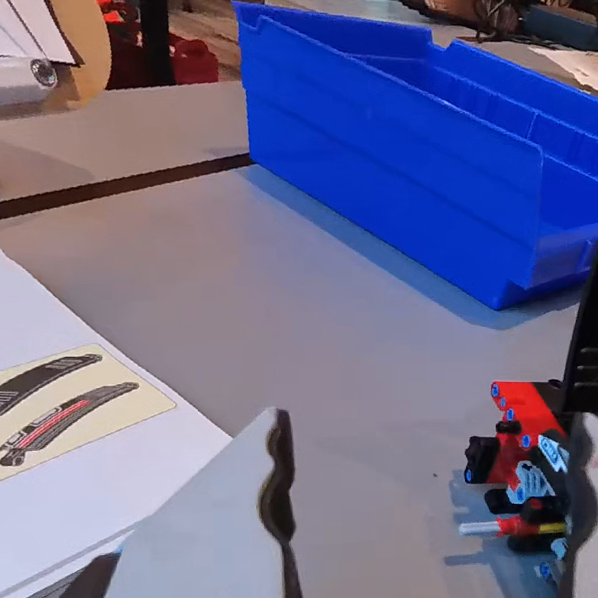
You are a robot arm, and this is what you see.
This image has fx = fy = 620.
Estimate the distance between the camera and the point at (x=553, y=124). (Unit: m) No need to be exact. 0.55
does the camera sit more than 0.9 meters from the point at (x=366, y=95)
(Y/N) N.
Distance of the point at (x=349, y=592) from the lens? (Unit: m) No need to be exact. 0.20
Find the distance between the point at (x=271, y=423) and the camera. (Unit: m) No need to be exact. 0.13
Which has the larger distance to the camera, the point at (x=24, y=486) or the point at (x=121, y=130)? point at (x=121, y=130)
